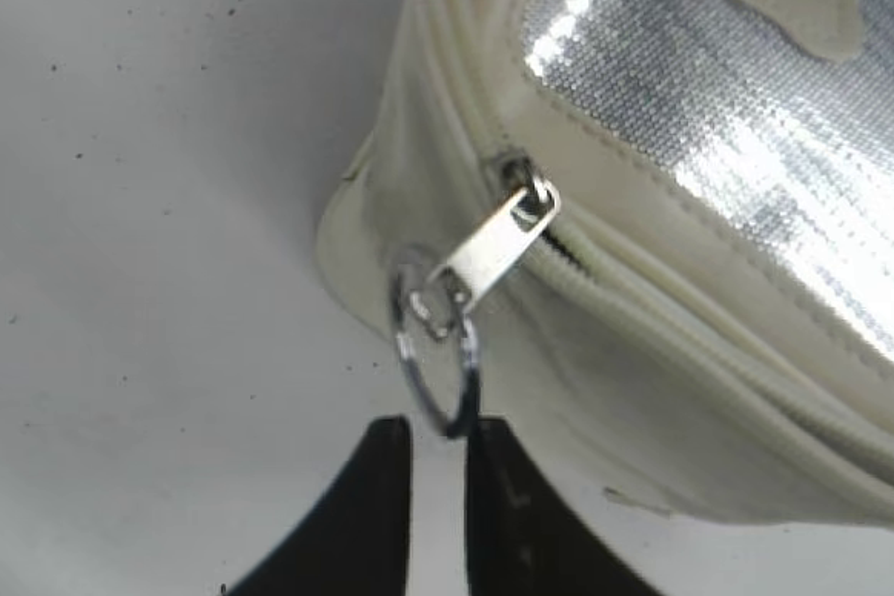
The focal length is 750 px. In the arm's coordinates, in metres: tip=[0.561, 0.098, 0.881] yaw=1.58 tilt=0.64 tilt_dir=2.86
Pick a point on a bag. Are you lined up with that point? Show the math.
Bag: at (696, 343)
Spot straight below the gripper: (348, 467)
Offset right in the picture ≈ 0.036 m
Offset up in the picture ≈ 0.022 m
Picture right, in the arm's axes = (cos(yaw), sin(yaw)) = (cos(1.58), sin(1.58)) = (-0.009, 1.000)
Picture up, in the arm's axes = (-sin(yaw), cos(yaw)) = (-1.000, -0.009)
Move = offset right · picture right + offset up · picture up = 0.036 · (-0.009, 1.000) + 0.022 · (-1.000, -0.009) = (-0.022, 0.036) m
New position = tip + move = (0.561, 0.098) + (-0.022, 0.036) = (0.539, 0.134) m
Length of the move = √((-0.022)² + 0.036²) = 0.042 m
Lined up (within 0.02 m)? 0.042 ≥ 0.02, so no
